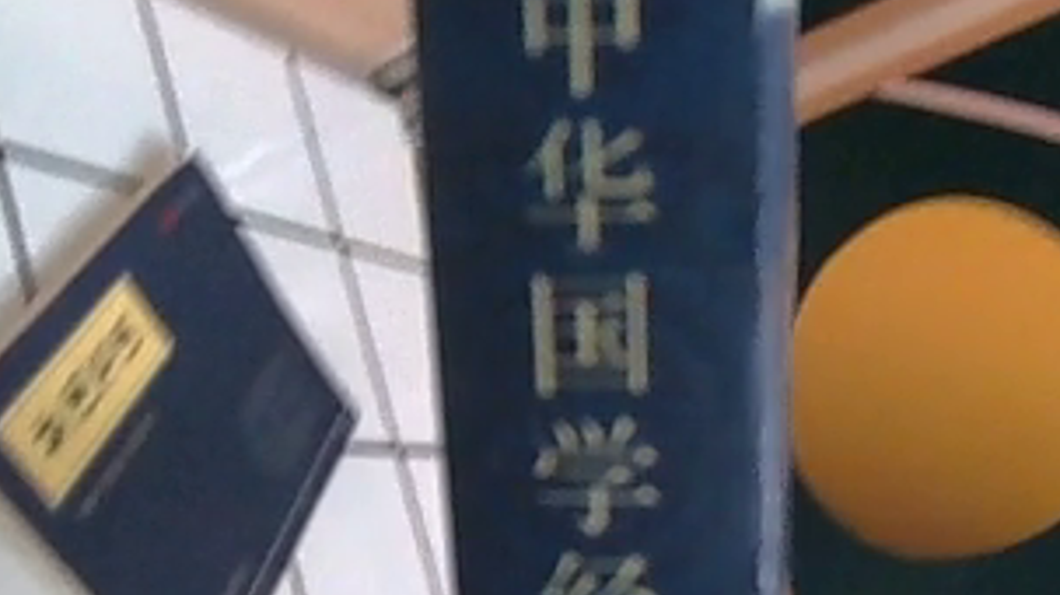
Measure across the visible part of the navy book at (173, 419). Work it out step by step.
Actual span ~ 12.7 cm
Opposite edges: (55, 288), (291, 551)
Span in the image = sqrt((291 - 55)**2 + (551 - 288)**2) = 353 px
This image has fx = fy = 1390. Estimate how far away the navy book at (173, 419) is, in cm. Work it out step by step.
Depth = focal length * actual span / span in the image = 1390 * 12.7 / 353 = 50.0 cm
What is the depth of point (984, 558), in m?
0.689
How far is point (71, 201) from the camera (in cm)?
47.9
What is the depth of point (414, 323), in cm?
68.0
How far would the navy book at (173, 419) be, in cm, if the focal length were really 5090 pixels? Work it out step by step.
Depth = focal length * actual span / span in the image = 5090 * 12.7 / 353 = 183.1 cm
